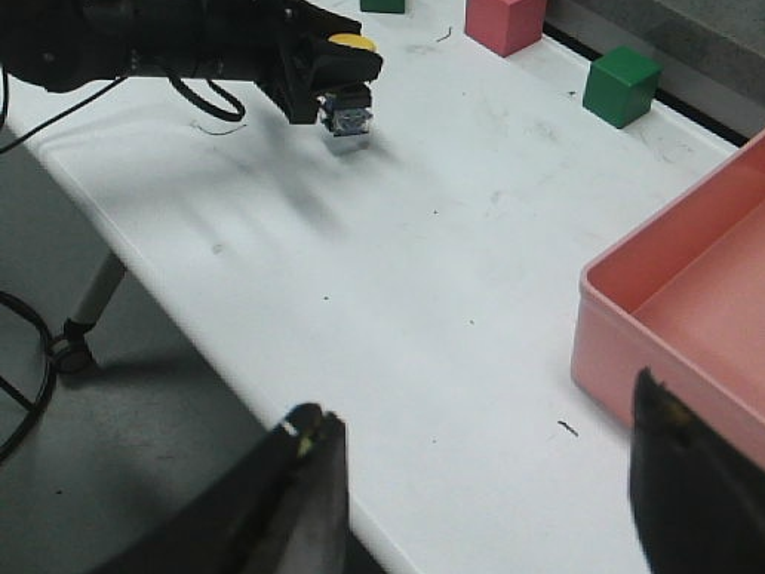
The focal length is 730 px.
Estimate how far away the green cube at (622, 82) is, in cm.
65.9
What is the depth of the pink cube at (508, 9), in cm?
74.9
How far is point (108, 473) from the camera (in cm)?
117.3
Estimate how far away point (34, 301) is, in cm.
135.9
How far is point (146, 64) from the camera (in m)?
0.499
